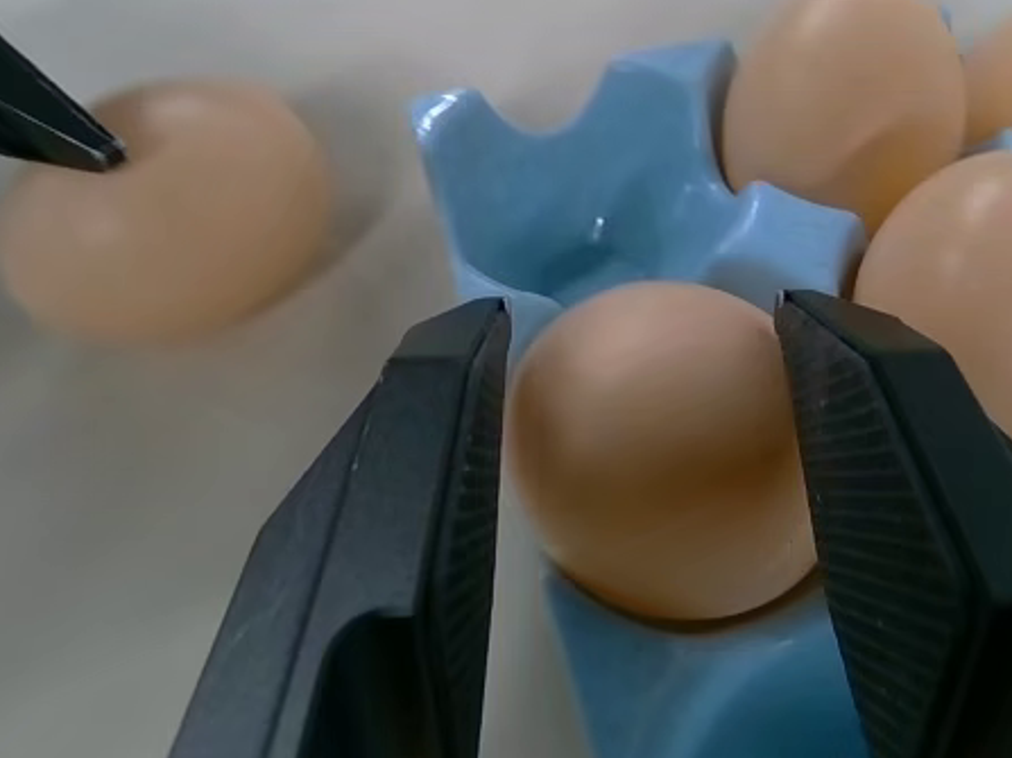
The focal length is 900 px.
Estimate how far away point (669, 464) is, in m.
0.09
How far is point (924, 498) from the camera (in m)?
0.06
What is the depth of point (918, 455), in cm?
6.6
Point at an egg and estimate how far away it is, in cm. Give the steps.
Position in the image: (653, 462)
Edges: (625, 285), (679, 618)
Size in the image = √((679 - 625)² + (618 - 285)²) = 337 px
True size ≈ 3.6 cm
Distance from the camera = focal length × true size / size in the image = 900 × 3.6 / 337 = 9.6 cm
